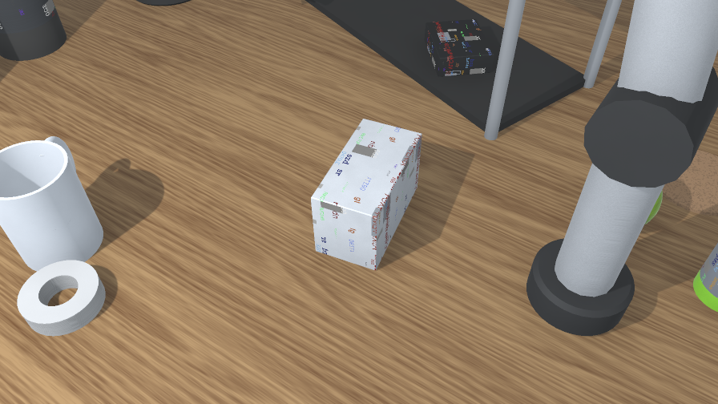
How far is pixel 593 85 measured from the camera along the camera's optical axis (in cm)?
73.5

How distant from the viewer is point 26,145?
20.61 inches

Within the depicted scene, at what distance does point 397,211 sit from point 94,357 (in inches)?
11.31

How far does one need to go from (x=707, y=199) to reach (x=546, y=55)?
0.272 m

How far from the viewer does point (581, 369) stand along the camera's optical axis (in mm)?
475

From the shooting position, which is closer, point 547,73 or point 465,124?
point 465,124

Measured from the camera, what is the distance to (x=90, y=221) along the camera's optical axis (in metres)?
0.545

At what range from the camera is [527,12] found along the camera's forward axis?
86.3 centimetres

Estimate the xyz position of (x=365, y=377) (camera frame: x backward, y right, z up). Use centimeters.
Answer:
(-47.1, 0.5, -13.8)

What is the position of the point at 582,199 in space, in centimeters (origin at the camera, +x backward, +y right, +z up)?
(-43.6, 16.3, 0.1)

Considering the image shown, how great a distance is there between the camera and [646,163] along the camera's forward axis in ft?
1.193

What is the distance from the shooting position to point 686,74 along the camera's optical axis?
33.2 cm

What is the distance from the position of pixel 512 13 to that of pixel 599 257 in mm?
247

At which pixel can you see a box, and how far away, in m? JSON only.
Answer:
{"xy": [366, 193], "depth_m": 0.510}

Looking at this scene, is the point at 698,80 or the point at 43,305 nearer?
the point at 698,80

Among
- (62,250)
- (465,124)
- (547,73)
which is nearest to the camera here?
(62,250)

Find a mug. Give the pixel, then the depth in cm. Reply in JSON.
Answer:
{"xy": [47, 210], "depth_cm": 49.6}

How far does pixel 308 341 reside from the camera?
0.494 meters

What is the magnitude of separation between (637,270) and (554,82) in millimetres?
276
